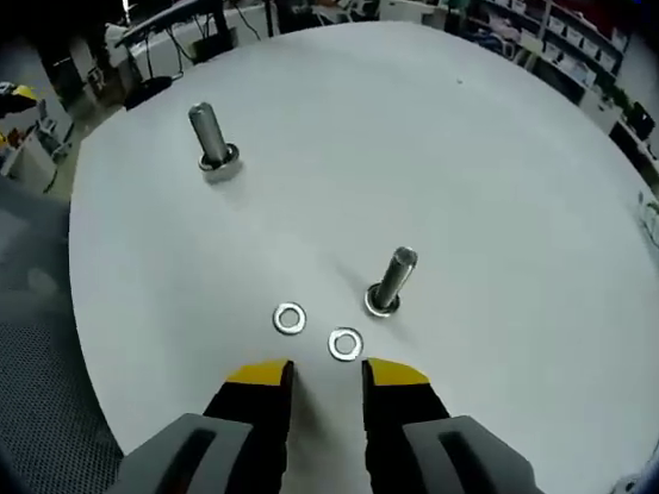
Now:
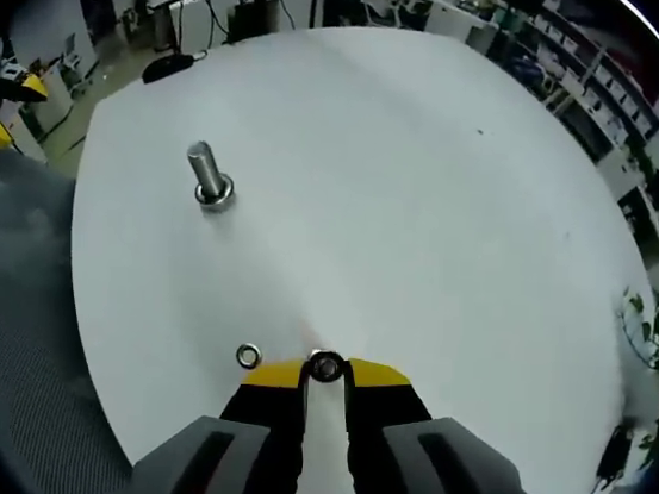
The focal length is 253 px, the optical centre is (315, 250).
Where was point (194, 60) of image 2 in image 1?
[172, 79]
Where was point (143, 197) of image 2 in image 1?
[142, 190]
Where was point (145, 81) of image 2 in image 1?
[128, 108]
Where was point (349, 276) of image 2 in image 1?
[380, 208]
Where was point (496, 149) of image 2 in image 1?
[478, 94]
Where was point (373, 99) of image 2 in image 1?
[352, 72]
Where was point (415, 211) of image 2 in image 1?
[424, 145]
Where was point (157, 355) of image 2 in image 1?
[172, 345]
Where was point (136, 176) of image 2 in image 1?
[132, 177]
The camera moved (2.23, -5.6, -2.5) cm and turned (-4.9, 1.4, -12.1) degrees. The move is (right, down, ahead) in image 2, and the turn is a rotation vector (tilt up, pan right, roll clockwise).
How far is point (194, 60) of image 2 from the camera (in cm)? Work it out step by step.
In image 1: (172, 79)
Lens distortion: too large to triangulate
Depth ≈ 35.7 cm
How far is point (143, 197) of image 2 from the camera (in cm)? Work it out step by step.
In image 1: (142, 190)
Lens distortion: too large to triangulate
Depth ≈ 21.9 cm
